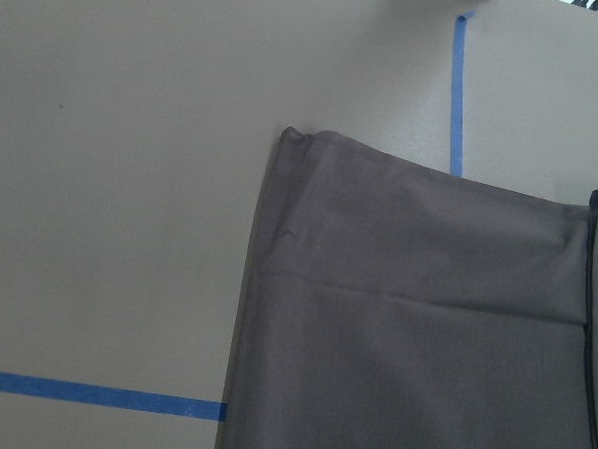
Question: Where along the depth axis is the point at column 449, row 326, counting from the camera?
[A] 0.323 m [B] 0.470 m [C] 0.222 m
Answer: A

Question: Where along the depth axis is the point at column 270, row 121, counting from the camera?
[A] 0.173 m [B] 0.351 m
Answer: B

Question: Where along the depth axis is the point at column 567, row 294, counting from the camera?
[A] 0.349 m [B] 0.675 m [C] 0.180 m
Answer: A

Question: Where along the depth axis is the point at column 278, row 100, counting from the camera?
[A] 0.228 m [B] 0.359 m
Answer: B

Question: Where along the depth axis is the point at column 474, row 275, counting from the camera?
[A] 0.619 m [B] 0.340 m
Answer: B

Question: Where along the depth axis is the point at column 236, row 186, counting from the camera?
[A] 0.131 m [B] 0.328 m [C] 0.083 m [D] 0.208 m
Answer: B

